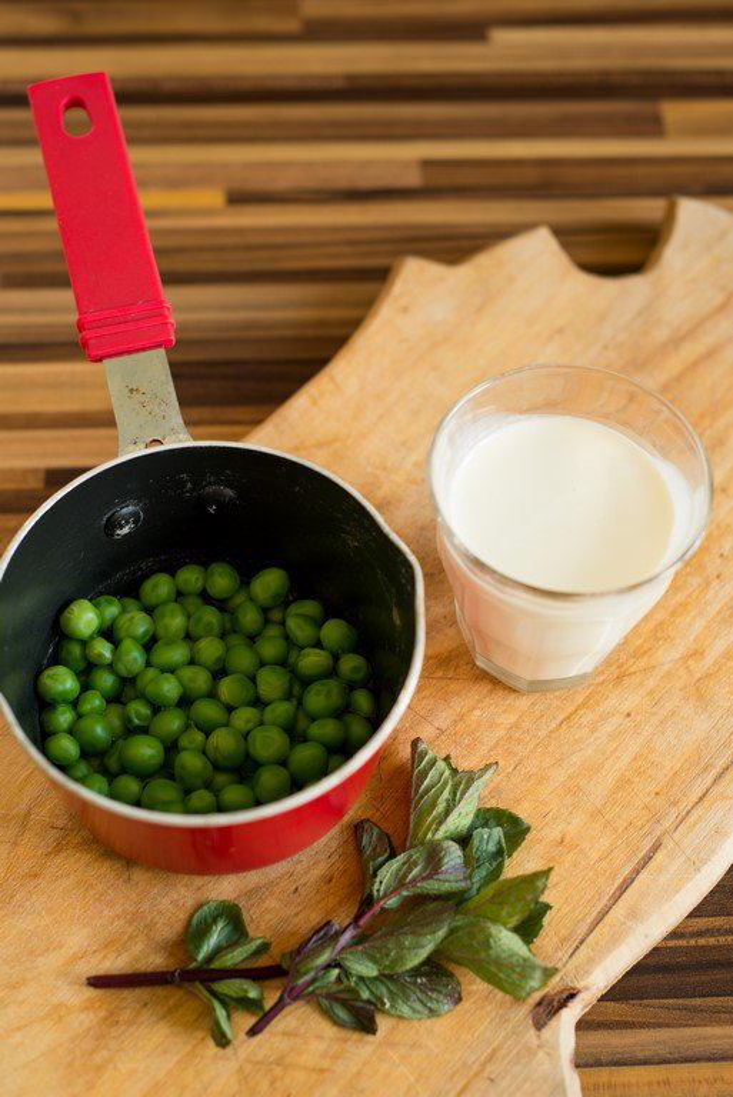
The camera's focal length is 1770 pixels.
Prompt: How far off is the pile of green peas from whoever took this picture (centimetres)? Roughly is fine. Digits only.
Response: 55

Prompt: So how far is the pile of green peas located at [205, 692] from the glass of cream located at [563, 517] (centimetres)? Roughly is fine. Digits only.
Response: 12

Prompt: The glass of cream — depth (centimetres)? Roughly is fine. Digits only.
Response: 54

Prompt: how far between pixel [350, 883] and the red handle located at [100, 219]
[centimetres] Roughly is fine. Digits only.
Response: 22

